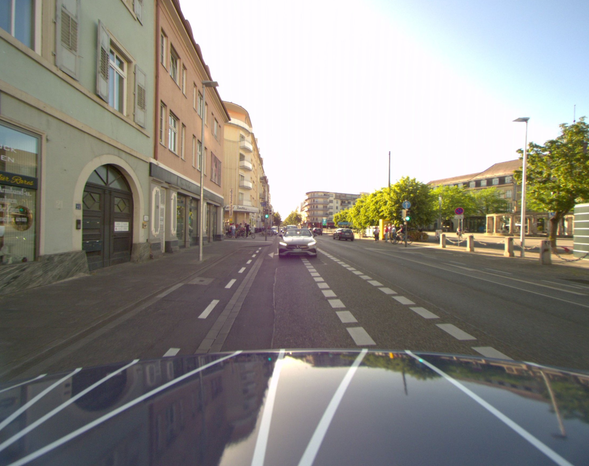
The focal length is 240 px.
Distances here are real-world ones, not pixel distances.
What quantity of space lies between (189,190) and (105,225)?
6377mm

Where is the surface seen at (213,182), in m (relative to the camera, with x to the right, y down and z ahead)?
(-6.25, -3.81, 18.27)

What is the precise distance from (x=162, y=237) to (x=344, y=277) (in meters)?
8.22

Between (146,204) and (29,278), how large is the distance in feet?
15.7

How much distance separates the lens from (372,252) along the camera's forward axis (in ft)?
50.9

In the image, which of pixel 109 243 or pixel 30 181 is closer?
pixel 30 181

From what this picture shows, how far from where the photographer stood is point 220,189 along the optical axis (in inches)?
800

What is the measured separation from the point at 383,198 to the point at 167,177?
25492 mm

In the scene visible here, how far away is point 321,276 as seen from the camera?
8129 millimetres

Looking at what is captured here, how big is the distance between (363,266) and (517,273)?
6.31 meters

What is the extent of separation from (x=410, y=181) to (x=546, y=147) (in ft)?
41.8

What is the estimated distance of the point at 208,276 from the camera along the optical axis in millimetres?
7629

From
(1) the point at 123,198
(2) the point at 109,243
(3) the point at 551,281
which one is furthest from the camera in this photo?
(3) the point at 551,281

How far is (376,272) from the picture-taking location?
28.7ft

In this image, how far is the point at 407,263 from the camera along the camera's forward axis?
1155cm

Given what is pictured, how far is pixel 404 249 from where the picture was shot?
20.3m

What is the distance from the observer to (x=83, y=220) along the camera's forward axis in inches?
255

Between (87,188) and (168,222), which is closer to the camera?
(87,188)

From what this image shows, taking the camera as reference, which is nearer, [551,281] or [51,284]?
[51,284]

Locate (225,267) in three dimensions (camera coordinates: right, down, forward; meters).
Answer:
(-2.67, 1.33, 9.26)

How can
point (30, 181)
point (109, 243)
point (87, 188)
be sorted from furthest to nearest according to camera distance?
point (109, 243)
point (87, 188)
point (30, 181)

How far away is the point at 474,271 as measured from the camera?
34.1ft

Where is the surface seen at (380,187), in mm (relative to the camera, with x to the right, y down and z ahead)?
(11890, -6296, 34472)
